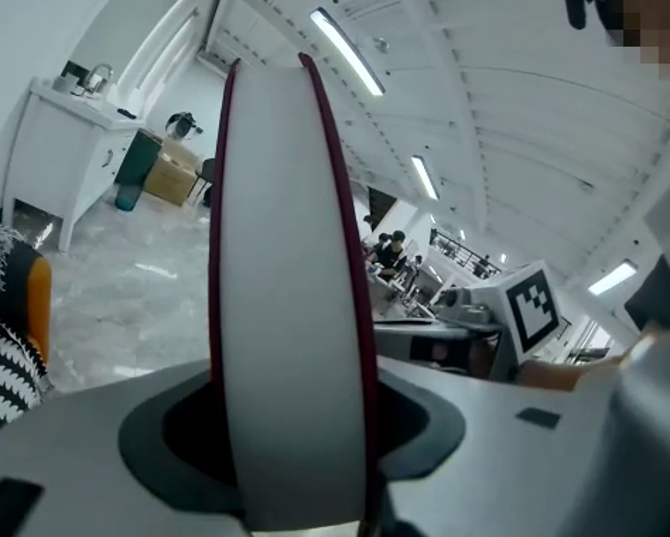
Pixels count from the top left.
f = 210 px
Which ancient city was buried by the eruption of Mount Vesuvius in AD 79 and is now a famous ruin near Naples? Pompeii
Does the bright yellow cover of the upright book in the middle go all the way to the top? The book's cover is dark red, not bright yellow, and it does reach the top of the book.
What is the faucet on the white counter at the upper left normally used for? It is used to run water for washing or filling things.
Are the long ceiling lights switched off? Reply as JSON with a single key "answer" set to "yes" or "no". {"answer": "no"}
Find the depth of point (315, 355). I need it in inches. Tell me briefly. I'd say 2.8 inches.
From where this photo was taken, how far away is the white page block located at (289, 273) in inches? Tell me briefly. I'd say 2.9 inches.
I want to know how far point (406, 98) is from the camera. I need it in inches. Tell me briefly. 87.8 inches, roughly.
